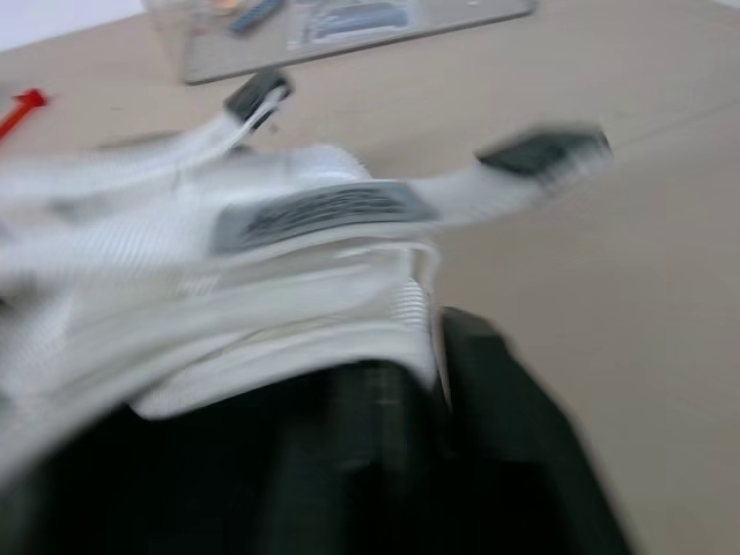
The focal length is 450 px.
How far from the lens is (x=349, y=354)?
7.1cm

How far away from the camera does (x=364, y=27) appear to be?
0.342 m

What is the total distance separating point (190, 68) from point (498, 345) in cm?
36.2

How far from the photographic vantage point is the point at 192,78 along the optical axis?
0.348 m

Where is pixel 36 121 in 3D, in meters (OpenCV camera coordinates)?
(-0.259, -0.123, 0.347)

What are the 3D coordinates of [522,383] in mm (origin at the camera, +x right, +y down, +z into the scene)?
(23, 16, 69)

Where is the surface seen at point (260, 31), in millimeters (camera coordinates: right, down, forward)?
(-86, -195, 350)

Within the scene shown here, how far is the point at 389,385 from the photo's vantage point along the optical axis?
0.225 ft

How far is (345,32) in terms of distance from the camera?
1.125ft

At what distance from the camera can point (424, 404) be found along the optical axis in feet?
0.231

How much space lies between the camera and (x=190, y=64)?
1.141ft

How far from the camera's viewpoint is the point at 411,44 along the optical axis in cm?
34.7

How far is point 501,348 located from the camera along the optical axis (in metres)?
0.074
